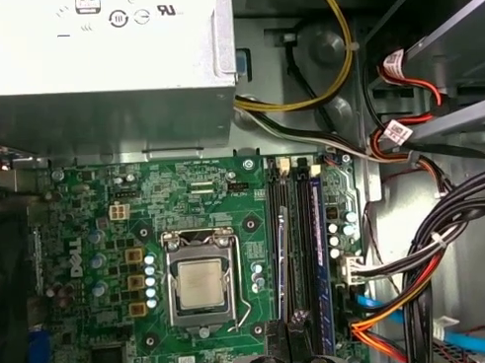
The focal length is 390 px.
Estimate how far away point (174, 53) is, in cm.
14.0
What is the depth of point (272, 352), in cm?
12.7
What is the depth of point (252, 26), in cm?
30.1
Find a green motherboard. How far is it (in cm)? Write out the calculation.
Pixel: (135, 237)
Edge pixels: (41, 291), (274, 278)
Size in the image = √((274 − 41)² + (291 − 278)²) = 233 px
Actual size ≈ 16.0 cm
Depth = focal length × actual size / size in the image = 390 × 16.0 / 233 = 26.8 cm
